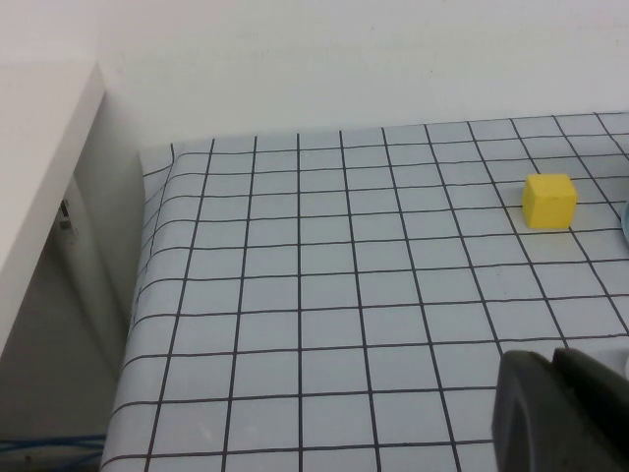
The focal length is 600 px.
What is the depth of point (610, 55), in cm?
68.1
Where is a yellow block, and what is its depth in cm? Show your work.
Position in the image: (549, 202)
Opposite edges: (549, 174), (549, 228)
Span in the image = 228 − 174 = 54 px
Real span ≈ 5.0 cm
Distance from the camera = focal length × real span / span in the image = 600 × 5.0 / 54 = 55.6 cm
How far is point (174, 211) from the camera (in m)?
0.609
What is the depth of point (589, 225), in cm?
56.4
